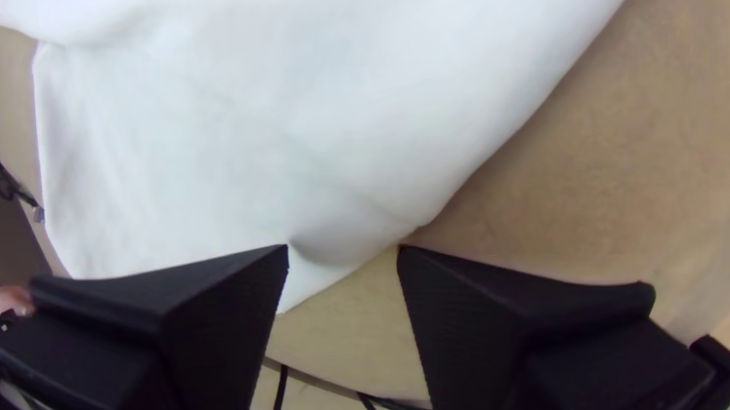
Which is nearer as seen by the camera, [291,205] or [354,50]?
[354,50]

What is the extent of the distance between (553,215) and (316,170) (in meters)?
0.08

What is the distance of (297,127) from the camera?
103mm

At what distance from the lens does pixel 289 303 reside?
153mm

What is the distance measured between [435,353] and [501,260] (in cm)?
5.2

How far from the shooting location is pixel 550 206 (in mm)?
102

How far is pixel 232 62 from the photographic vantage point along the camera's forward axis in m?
0.10

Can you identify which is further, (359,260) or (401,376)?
(401,376)

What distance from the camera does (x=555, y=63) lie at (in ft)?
0.25

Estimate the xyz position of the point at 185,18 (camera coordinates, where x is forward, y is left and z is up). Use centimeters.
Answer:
(9.2, 6.3, 6.5)

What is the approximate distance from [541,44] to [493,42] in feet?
0.05

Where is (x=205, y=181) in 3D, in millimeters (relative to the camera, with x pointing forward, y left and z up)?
(126, 65, 9)

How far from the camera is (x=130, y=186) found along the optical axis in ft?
0.44

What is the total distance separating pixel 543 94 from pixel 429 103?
3.4 centimetres

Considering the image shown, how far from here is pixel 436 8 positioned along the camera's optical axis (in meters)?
0.08

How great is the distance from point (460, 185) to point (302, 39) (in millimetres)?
67

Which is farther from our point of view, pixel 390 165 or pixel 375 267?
pixel 375 267

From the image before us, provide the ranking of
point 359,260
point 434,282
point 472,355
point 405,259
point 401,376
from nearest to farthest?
point 472,355, point 434,282, point 405,259, point 359,260, point 401,376

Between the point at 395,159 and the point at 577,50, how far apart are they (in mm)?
64

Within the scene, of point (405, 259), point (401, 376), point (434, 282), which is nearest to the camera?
point (434, 282)

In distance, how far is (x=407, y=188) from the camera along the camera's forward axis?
0.10 metres

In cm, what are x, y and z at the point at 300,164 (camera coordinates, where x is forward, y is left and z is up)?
(10.9, 2.1, 1.3)

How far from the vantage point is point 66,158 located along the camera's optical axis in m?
0.12
